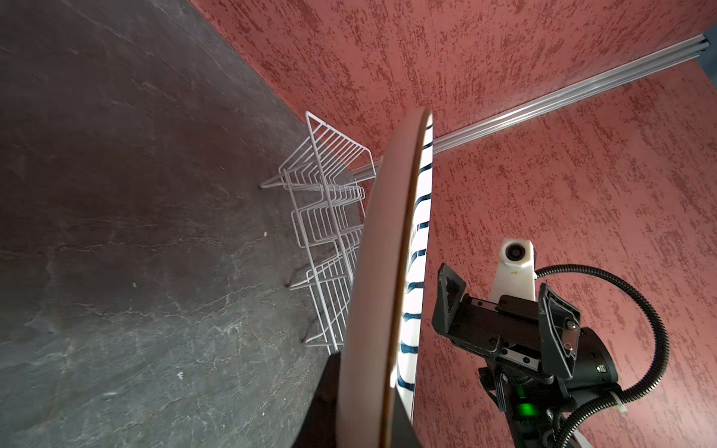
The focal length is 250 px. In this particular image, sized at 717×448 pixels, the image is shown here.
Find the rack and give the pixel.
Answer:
[329, 202]

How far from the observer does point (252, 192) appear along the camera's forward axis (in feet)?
1.169

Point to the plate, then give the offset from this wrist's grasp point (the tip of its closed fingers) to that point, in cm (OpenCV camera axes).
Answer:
(380,271), offset (0.7, -3.9, -2.7)

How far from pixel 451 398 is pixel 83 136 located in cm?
84.3

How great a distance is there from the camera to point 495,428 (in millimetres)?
633

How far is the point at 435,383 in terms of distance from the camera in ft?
2.296

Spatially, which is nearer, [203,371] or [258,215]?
[203,371]

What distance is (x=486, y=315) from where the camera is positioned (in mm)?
294

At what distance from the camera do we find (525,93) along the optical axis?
68.4 centimetres

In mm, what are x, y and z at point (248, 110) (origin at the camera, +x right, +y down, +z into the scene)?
(-170, -166, 398)

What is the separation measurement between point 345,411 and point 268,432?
0.297 metres

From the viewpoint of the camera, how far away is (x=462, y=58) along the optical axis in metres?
0.532

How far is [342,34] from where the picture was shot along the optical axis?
17.20 inches

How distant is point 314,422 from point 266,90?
505 millimetres

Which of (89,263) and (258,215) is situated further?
(258,215)

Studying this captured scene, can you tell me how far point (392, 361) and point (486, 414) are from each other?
795 mm

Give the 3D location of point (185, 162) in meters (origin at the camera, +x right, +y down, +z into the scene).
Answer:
(-0.182, -0.060, 0.270)

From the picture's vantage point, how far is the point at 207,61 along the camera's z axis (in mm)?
339

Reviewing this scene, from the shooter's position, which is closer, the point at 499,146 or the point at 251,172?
the point at 251,172
